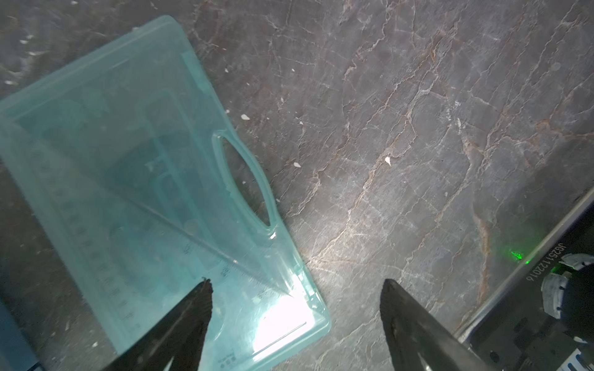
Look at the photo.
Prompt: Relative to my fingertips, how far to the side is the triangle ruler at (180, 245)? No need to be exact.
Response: About 95 millimetres left, I think.

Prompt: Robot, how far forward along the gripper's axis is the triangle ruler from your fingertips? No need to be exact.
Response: 66 millimetres along the approach axis.

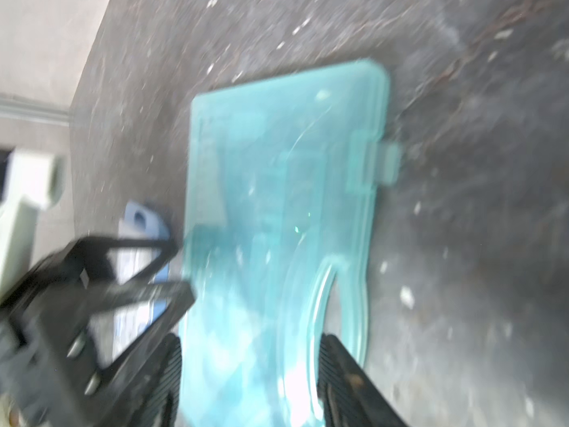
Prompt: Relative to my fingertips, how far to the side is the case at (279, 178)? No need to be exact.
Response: About 15 millimetres right, I think.

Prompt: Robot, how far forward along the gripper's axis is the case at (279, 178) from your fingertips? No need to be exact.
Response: 102 millimetres along the approach axis.

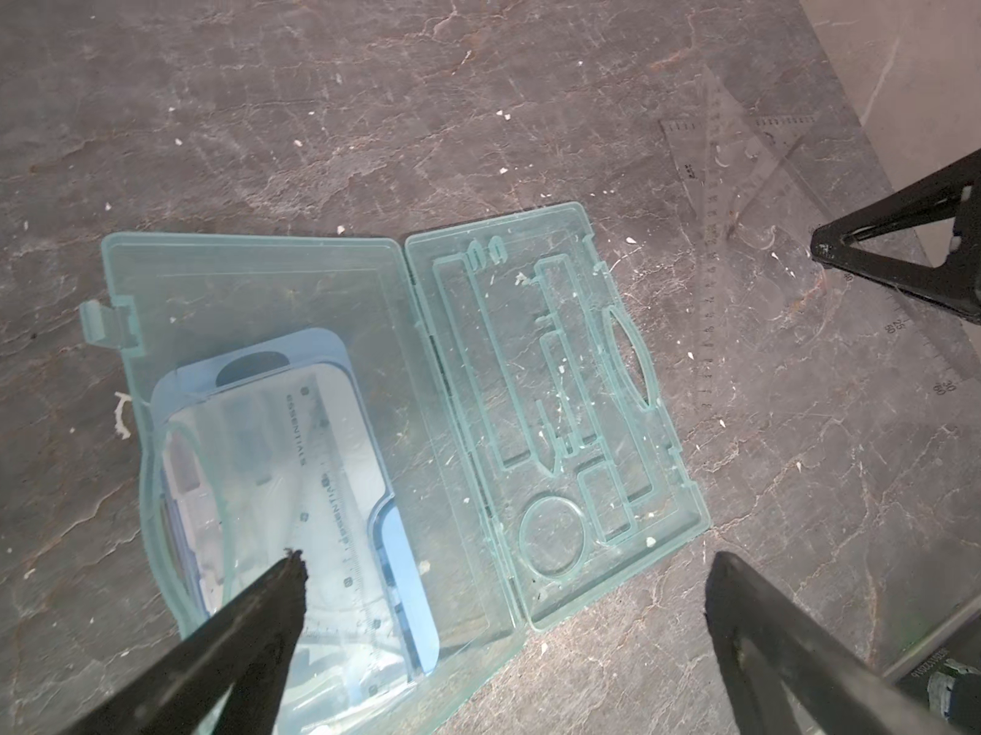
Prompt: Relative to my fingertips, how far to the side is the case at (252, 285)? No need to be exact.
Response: About 163 millimetres left, I think.

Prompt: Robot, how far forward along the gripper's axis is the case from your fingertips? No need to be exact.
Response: 191 millimetres along the approach axis.

